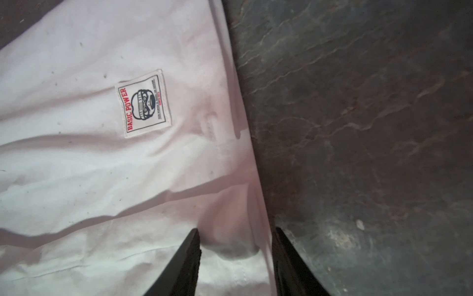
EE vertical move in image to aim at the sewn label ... up
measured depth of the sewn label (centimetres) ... 11.8
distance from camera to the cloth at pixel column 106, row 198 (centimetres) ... 12.9
